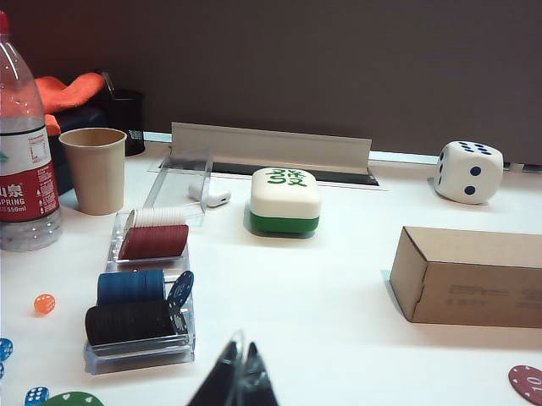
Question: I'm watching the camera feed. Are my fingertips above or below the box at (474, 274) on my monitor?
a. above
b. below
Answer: b

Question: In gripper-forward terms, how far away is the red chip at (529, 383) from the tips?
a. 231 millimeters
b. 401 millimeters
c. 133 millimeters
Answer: c

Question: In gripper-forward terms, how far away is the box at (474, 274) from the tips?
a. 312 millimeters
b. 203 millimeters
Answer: b

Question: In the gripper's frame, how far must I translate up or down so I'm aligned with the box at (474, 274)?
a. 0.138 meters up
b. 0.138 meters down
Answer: b

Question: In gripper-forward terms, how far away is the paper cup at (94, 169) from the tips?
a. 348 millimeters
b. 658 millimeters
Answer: a

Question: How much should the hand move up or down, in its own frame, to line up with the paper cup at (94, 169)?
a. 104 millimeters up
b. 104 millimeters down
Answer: b

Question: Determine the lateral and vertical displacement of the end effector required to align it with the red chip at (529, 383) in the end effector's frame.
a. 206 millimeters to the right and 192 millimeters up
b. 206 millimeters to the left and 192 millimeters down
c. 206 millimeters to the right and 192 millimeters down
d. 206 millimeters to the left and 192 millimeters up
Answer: c

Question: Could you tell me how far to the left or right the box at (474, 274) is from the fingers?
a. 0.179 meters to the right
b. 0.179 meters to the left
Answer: a

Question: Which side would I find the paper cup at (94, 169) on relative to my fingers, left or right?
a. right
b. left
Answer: b

